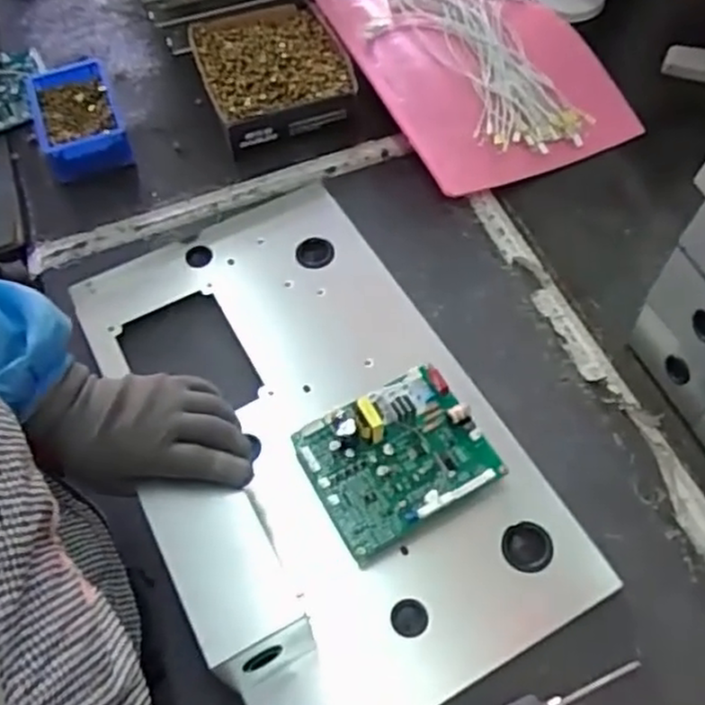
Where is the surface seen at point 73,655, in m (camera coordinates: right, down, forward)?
(-0.128, 0.138, 0.326)

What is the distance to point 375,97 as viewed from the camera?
2.810 ft

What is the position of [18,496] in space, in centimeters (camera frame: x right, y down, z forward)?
(-15.7, 6.8, 33.5)

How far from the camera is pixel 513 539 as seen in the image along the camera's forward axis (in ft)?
1.970

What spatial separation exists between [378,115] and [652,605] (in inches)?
24.06

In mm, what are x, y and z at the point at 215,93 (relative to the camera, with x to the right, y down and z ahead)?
(-175, -331, 912)

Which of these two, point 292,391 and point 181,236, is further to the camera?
point 181,236

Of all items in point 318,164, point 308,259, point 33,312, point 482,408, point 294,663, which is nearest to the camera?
point 33,312

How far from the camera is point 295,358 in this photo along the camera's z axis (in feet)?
2.350

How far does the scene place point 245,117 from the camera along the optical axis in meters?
0.884

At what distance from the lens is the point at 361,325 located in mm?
728

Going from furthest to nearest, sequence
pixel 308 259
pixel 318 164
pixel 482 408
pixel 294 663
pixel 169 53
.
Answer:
pixel 169 53
pixel 318 164
pixel 308 259
pixel 482 408
pixel 294 663

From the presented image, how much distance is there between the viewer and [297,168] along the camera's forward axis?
0.871 metres

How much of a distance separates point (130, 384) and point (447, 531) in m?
0.293

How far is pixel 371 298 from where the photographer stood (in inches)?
29.23

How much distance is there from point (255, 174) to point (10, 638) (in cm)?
67.2

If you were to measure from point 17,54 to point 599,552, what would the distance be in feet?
3.519

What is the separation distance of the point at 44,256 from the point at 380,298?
407 mm

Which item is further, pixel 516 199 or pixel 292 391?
pixel 516 199

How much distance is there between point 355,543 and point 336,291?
27.7 centimetres

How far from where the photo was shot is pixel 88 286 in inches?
30.51

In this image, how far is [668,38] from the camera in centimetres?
90.6

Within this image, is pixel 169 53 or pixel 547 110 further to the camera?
pixel 169 53
